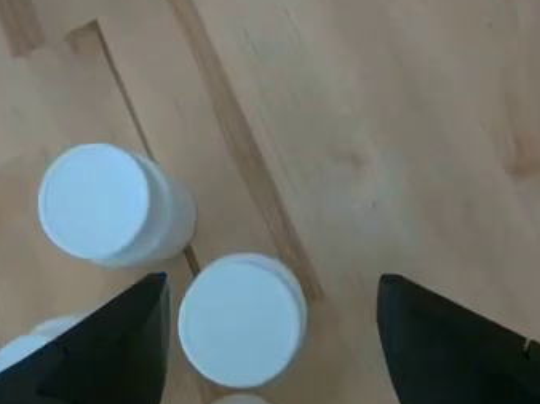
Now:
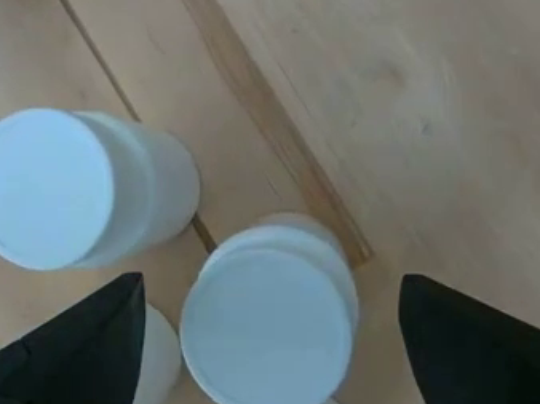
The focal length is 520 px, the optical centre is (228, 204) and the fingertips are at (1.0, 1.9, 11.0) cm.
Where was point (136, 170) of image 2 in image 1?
[161, 198]
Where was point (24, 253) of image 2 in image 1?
[72, 242]
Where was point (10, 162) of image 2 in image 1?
[76, 178]
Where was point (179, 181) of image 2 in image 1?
[184, 214]
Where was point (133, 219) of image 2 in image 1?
[153, 233]
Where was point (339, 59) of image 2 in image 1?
[316, 143]
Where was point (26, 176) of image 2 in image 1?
[86, 189]
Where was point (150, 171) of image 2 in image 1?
[169, 202]
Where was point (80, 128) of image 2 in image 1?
[132, 162]
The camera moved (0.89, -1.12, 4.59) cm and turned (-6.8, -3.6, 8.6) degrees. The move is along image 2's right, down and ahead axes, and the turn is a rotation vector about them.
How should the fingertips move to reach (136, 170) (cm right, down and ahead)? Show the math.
In image 1: (161, 198)
Lens distortion: small
Without the rotation = (161, 198) rotated by (6.8, 3.6, -8.6) degrees = (189, 144)
Shift in x = 189 - 136 = 53 px
Pixels from centre = 189 - 228 = -39 px
Depth = (focal length * move right - pixels from centre * move ahead) / shift = (520 * 0.89 - (-39) * 4.59) / 53 = (462.8 - (-179.01)) / 53 = 641.81 / 53 = 12.1 cm
Right of the camera = (x - centre x) * depth / focal length = (136 - 228) * 12.1 / 520 = -2.1 cm
Down from the camera = (y - centre y) * depth / focal length = (170 - 204) * 12.1 / 520 = -0.8 cm
From the fingertips = (right, down, depth) - fingertips = (-2.1, -0.8, 12.1) - (1.0, 1.9, 11.0) = (-3.1, -2.7, 1.1) cm
Between the fingers? no
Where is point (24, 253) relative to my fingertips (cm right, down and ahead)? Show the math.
In image 1: (72, 242)
Lens distortion: small
Without the rotation = (72, 242) rotated by (6.8, 3.6, -8.6) degrees = (110, 200)
Shift in x = 110 - 24 = 86 px
Pixels from centre = 110 - 228 = -118 px
Depth = (focal length * move right - pixels from centre * move ahead) / shift = (520 * 0.89 - (-118) * 4.59) / 86 = (462.8 - (-541.62)) / 86 = 1004.42 / 86 = 11.7 cm
Right of the camera = (x - centre x) * depth / focal length = (24 - 228) * 11.7 / 520 = -4.6 cm
Down from the camera = (y - centre y) * depth / focal length = (253 - 204) * 11.7 / 520 = 1.1 cm
From the fingertips = (right, down, depth) - fingertips = (-4.6, 1.1, 11.7) - (1.0, 1.9, 11.0) = (-5.6, -0.8, 0.7) cm
Between the fingers? no
